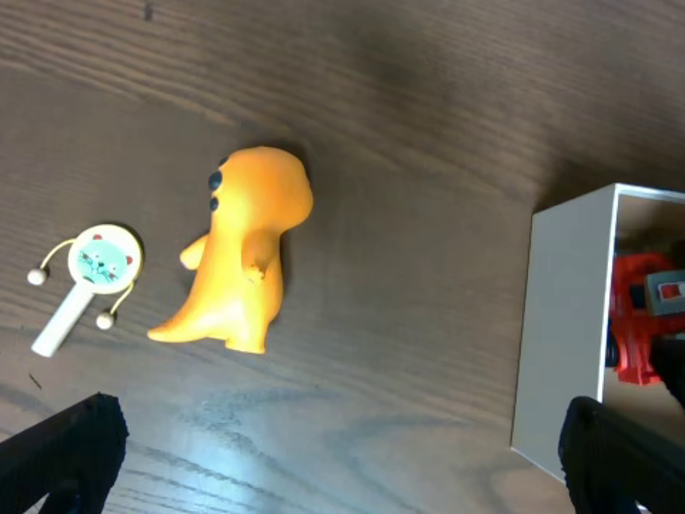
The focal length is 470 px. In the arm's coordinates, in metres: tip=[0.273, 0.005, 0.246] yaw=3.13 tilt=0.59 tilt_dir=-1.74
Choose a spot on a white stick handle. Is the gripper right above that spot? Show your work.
White stick handle: pixel (77, 300)
Going straight down, the gripper lands at: (298, 346)
Error right in the image ~ -0.157 m
Error up in the image ~ 0.032 m
Image right, in the arm's axes = (cos(yaw), sin(yaw)) = (cos(3.13), sin(3.13)) = (-1.000, 0.012)
Image up, in the arm's axes = (-sin(yaw), cos(yaw)) = (-0.012, -1.000)
Move = error right * image right + error up * image up = -0.157 * (-1.000, 0.012) + 0.032 * (-0.012, -1.000) = (0.157, -0.034) m
New position = tip + move = (0.273, 0.005) + (0.157, -0.034) = (0.430, -0.029) m
Length of the move = sqrt(0.157**2 + (-0.034)**2) = 0.161 m
Lined up (within 0.02 m)? 0.161 >= 0.02, so no
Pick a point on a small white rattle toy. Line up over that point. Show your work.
Small white rattle toy: pixel (106, 252)
Going straight down, the gripper lands at: (298, 346)
Error right in the image ~ -0.141 m
Error up in the image ~ 0.067 m
Image right, in the arm's axes = (cos(yaw), sin(yaw)) = (cos(3.13), sin(3.13)) = (-1.000, 0.012)
Image up, in the arm's axes = (-sin(yaw), cos(yaw)) = (-0.012, -1.000)
Move = error right * image right + error up * image up = -0.141 * (-1.000, 0.012) + 0.067 * (-0.012, -1.000) = (0.140, -0.069) m
New position = tip + move = (0.273, 0.005) + (0.140, -0.069) = (0.413, -0.064) m
Length of the move = sqrt(0.140**2 + (-0.069)**2) = 0.156 m
Already lined up (within 0.02 m)? 0.156 >= 0.02, so no
